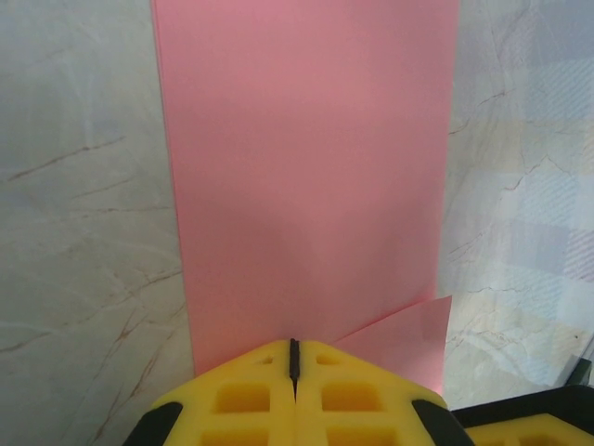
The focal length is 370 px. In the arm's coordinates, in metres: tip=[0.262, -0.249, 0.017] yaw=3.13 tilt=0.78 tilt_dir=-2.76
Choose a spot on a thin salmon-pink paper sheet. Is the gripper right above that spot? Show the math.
Thin salmon-pink paper sheet: at (308, 106)
Where the gripper would land: (287, 357)
Gap right in the picture ≈ 0.005 m
Gap up in the picture ≈ 0.063 m
Picture right, in the arm's axes = (cos(yaw), sin(yaw)) = (cos(3.13), sin(3.13)) = (-1.000, 0.012)
Picture up, in the arm's axes = (-sin(yaw), cos(yaw)) = (-0.012, -1.000)
Move = gap right * picture right + gap up * picture up = 0.005 * (-1.000, 0.012) + 0.063 * (-0.012, -1.000) = (-0.006, -0.063) m
Target = tip + move = (0.262, -0.249) + (-0.006, -0.063) = (0.256, -0.312) m
Length of the move = sqrt((-0.006)^2 + (-0.063)^2) = 0.063 m
Lined up (within 0.02 m)? 0.063 >= 0.02, so no
